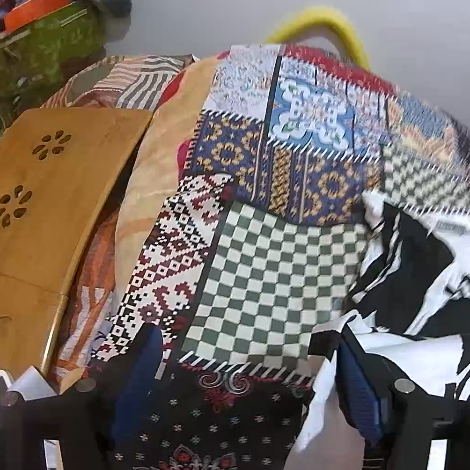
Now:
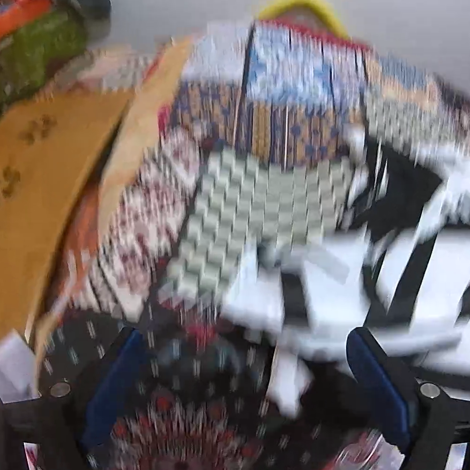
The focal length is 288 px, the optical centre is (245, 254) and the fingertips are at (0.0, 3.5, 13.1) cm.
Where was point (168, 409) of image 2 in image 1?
[188, 461]
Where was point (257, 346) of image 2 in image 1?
[266, 411]
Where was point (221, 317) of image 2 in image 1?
[236, 381]
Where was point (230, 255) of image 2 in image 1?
[245, 317]
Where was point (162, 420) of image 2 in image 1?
[182, 469]
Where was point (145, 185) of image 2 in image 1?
[164, 235]
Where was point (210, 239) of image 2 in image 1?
[226, 298]
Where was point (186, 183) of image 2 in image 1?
[204, 236]
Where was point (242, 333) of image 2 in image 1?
[254, 397]
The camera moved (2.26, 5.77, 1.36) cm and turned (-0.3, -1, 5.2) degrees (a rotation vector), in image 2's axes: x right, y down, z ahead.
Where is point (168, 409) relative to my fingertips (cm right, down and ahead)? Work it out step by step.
Same point in image 1: (188, 461)
Lens distortion: too large to triangulate
Depth: about 16.0 cm
Right of the camera: about -4.9 cm
Down from the camera: about 9.9 cm
Offset = (right, down, depth) - fingertips = (-4.9, 9.9, 16.0) - (0.0, 3.5, 13.1) = (-4.9, 6.4, 2.9) cm
Would closing now pinch that exact spot? no
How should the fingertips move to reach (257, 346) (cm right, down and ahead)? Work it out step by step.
Same point in image 1: (266, 411)
Lens distortion: too large to triangulate
Depth: about 19.3 cm
Right of the camera: about 0.9 cm
Down from the camera: about 6.4 cm
Offset = (right, down, depth) - fingertips = (0.9, 6.4, 19.3) - (0.0, 3.5, 13.1) = (0.9, 2.9, 6.2) cm
Would closing now pinch that exact spot? no
